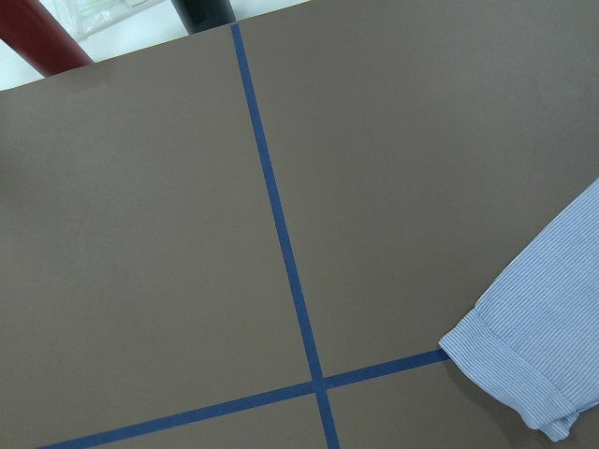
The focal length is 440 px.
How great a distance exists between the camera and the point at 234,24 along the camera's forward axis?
49.5cm

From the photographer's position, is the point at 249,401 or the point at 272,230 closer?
the point at 249,401

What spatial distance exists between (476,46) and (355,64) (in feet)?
0.415

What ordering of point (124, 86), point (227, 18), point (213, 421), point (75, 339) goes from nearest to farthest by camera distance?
1. point (213, 421)
2. point (75, 339)
3. point (124, 86)
4. point (227, 18)

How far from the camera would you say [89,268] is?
0.437 metres

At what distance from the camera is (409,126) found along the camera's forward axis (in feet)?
1.435

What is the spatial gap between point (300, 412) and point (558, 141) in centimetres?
34.8

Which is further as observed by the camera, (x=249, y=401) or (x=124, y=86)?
(x=124, y=86)

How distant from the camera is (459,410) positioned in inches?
14.35

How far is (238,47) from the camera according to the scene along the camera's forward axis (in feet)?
1.596

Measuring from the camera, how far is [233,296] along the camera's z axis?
413 mm

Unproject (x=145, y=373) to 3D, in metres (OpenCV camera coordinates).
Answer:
(-0.143, 0.136, 0.403)

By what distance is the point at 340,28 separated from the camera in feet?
1.566

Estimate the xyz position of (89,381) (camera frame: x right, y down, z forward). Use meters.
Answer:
(-0.197, 0.145, 0.408)

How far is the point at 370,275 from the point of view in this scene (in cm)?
40.3

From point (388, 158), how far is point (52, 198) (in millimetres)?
355

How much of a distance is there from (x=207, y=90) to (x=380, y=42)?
194 millimetres

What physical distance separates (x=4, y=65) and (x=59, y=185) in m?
0.302

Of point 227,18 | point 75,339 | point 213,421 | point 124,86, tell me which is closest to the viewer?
point 213,421

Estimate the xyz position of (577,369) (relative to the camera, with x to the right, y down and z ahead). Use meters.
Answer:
(0.228, 0.117, 0.355)

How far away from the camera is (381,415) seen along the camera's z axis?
14.59 inches

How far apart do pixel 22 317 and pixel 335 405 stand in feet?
1.043

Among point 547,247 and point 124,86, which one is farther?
point 124,86
